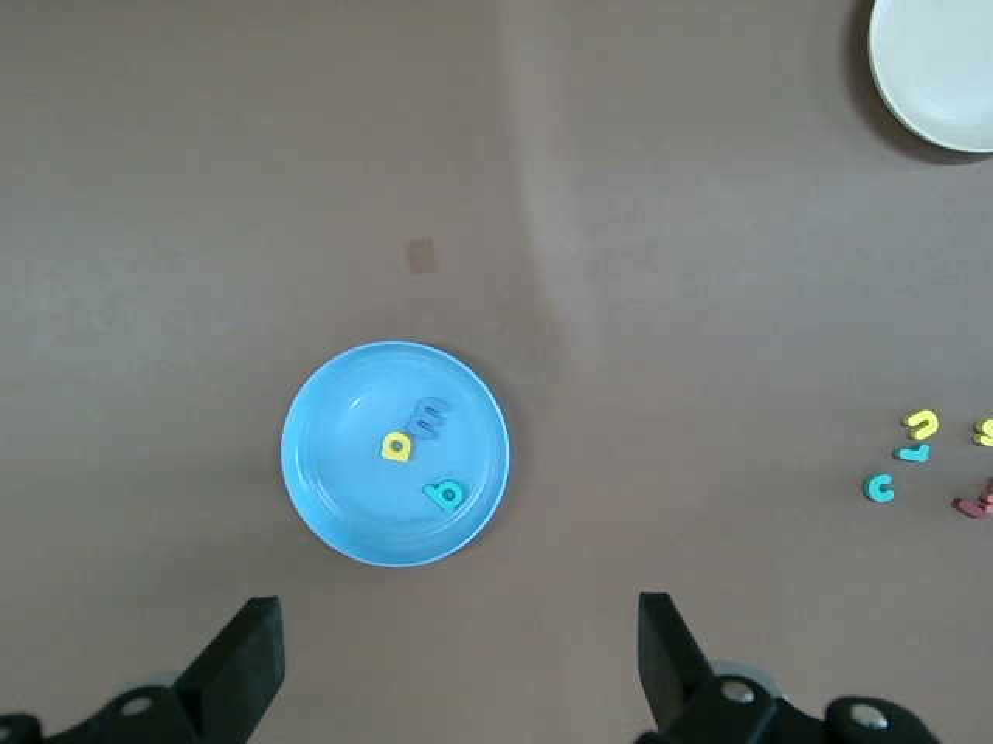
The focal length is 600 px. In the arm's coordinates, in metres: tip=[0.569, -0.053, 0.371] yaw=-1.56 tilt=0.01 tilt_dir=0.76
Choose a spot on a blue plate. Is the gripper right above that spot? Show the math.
Blue plate: at (394, 433)
Going straight down, the gripper lands at: (494, 418)
Error right in the image ≈ -0.088 m
Error up in the image ≈ -0.014 m
Image right, in the arm's axes = (cos(yaw), sin(yaw)) = (cos(-1.56), sin(-1.56)) = (0.011, -1.000)
Image up, in the arm's axes = (-sin(yaw), cos(yaw)) = (1.000, 0.011)
Move = error right × image right + error up × image up = -0.088 × (0.011, -1.000) + (-0.014) × (1.000, 0.011) = (-0.015, 0.088) m
New position = tip + move = (0.569, -0.053) + (-0.015, 0.088) = (0.554, 0.035) m
Length of the move = √((-0.015)² + 0.088²) = 0.089 m
Lined up (within 0.02 m)? 0.089 ≥ 0.02, so no
